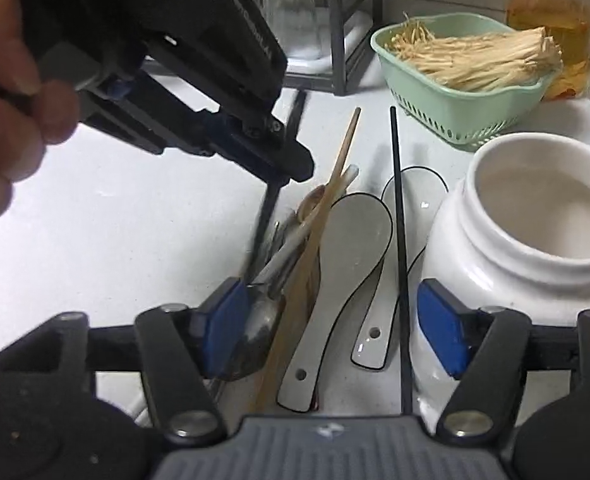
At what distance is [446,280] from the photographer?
161 millimetres

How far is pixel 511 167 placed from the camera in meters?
0.165

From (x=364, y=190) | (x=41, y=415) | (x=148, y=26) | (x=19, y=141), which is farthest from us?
(x=364, y=190)

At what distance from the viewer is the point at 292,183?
0.348 metres

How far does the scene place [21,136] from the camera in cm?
11.9

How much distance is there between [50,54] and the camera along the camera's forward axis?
136 mm

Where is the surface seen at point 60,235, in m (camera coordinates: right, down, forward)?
(-0.183, 0.002, 0.333)

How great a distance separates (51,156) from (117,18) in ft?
1.043

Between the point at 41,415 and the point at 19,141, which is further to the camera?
the point at 19,141

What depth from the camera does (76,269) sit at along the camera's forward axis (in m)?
0.308

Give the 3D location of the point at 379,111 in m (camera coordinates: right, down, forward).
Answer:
(0.076, -0.114, 0.401)

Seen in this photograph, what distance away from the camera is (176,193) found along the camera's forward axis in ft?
1.156

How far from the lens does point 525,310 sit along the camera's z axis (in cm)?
13.5

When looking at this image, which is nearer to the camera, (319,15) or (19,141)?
(19,141)

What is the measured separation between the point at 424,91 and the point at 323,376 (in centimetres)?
22.2

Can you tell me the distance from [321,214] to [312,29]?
25.7 centimetres

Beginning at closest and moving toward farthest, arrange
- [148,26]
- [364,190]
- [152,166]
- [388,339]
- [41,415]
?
1. [41,415]
2. [148,26]
3. [388,339]
4. [364,190]
5. [152,166]

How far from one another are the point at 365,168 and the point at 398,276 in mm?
118

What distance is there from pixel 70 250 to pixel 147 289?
0.265 ft

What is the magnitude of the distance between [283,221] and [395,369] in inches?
5.13

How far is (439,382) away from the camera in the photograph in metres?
0.201

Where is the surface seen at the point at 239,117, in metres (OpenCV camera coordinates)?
(-0.025, -0.053, 0.198)

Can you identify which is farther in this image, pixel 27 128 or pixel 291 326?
pixel 291 326
